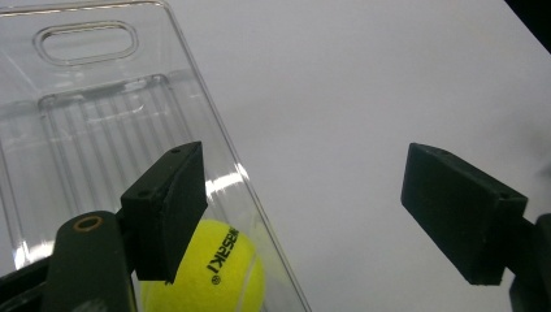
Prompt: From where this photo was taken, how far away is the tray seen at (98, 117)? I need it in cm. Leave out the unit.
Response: 21.0

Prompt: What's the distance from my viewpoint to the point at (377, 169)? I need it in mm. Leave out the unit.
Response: 270

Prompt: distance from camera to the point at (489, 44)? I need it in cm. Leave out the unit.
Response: 40.7

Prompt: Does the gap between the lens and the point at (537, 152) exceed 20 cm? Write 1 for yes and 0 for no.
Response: 1

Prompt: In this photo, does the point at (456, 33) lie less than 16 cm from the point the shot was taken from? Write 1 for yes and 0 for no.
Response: 0

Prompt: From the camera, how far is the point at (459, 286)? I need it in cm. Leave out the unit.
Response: 24.9

